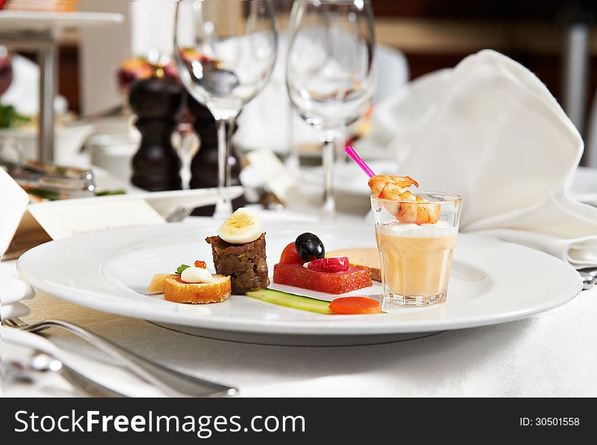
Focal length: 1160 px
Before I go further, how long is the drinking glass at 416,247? 2.5 in
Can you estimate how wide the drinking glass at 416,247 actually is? 1.6 in
